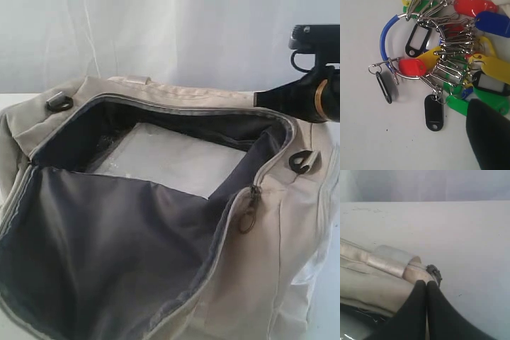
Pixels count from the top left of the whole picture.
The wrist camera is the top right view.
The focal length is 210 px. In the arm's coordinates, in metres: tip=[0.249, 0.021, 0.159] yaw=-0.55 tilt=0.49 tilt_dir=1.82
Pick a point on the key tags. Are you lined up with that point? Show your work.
Key tags: pixel (450, 59)
Where the gripper would land: (441, 81)
Error right in the image ≈ 0.009 m
Error up in the image ≈ 0.027 m
Image right, in the arm's axes = (cos(yaw), sin(yaw)) = (cos(-0.55), sin(-0.55)) = (0.853, -0.523)
Image up, in the arm's axes = (-sin(yaw), cos(yaw)) = (0.523, 0.853)
Move = error right * image right + error up * image up = 0.009 * (0.853, -0.523) + 0.027 * (0.523, 0.853) = (0.022, 0.018) m
Goal = tip + move = (0.249, 0.021) + (0.022, 0.018) = (0.271, 0.039) m
Length of the move = sqrt(0.022^2 + 0.018^2) = 0.028 m
Lined up (within 0.02 m)? 0.028 >= 0.02, so no
